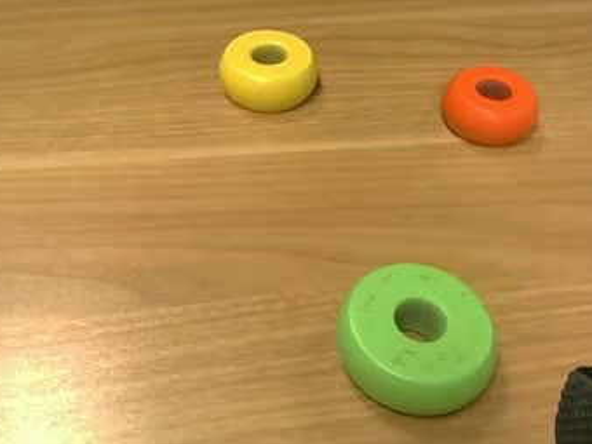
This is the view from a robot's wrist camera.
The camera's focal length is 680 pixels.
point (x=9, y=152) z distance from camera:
0.300 metres
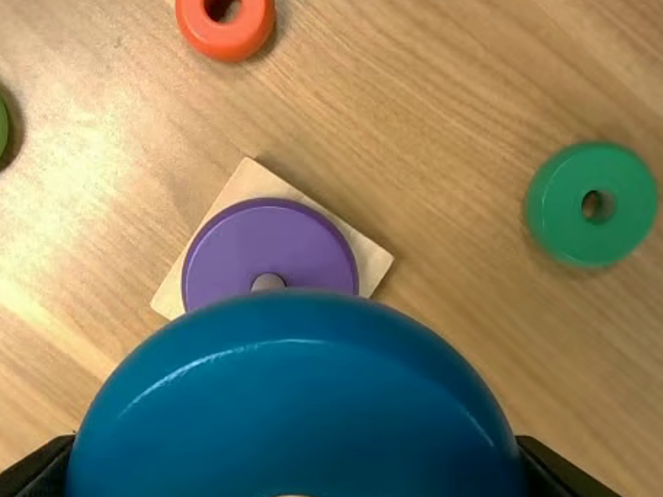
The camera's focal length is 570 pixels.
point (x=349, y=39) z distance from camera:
0.266 metres
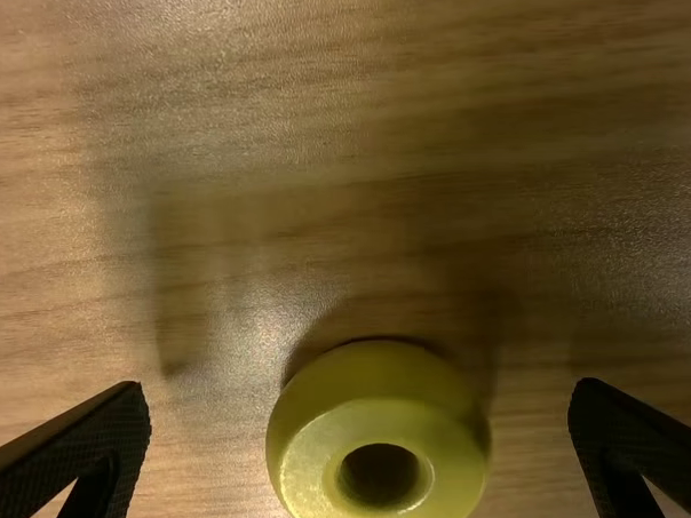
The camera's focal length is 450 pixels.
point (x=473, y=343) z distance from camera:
0.100 metres
